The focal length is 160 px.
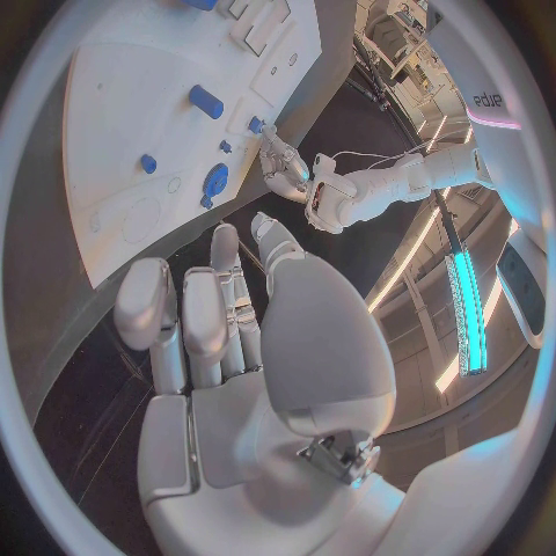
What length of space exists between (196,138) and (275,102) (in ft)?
0.636

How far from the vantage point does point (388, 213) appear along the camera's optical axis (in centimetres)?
84.7

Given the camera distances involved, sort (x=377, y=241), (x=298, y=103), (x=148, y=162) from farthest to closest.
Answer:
(x=377, y=241) > (x=298, y=103) > (x=148, y=162)

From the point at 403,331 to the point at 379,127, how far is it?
2641 mm

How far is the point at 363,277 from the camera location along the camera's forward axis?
1.037m

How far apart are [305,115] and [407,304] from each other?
2.857 m

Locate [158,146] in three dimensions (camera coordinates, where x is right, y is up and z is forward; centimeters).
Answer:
(-12.4, 11.4, 12.0)

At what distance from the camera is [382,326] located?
8.052 ft

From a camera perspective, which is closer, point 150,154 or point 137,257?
point 150,154

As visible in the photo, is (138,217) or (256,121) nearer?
(138,217)

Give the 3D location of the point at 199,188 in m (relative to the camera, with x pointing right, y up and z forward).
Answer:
(-0.138, 0.137, 0.263)

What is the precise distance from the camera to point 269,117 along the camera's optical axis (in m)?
0.278

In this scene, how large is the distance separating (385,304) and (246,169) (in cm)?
314.9

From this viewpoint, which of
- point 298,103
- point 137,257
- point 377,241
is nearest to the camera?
point 137,257

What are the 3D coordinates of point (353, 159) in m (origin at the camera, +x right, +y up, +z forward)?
(0.399, 0.462, 0.621)

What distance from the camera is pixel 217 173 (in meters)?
0.260

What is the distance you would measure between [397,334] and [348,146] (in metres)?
2.730

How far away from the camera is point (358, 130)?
0.546 metres

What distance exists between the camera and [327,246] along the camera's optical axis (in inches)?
37.87

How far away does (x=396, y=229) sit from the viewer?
89.0cm

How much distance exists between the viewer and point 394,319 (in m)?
2.300

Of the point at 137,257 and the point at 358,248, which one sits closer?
the point at 137,257
